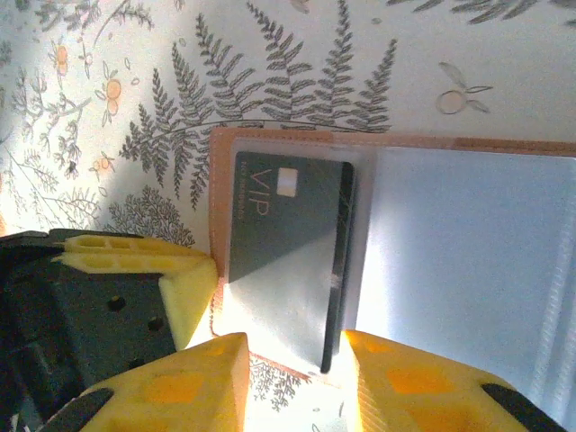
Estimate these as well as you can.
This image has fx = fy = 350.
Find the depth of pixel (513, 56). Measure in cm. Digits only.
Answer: 10.7
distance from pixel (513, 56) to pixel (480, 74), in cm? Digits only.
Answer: 1.0
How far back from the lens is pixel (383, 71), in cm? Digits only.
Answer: 12.7
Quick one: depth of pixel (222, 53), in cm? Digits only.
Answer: 16.1
